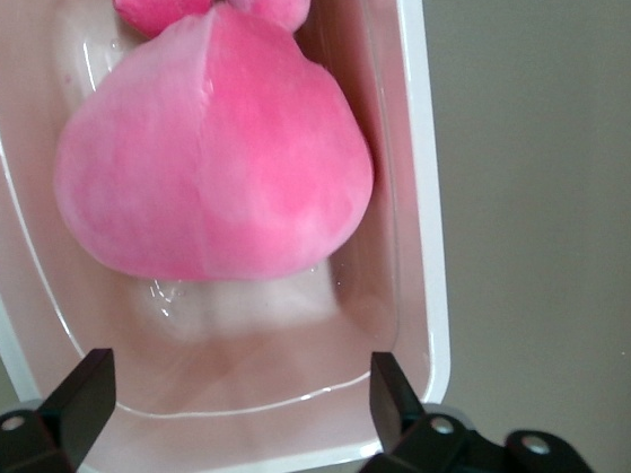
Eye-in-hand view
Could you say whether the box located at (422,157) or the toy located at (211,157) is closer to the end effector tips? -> Closest is the toy.
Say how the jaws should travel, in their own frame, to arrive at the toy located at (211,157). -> It's 0.019 m to the left, 0.076 m up and 0.050 m forward.
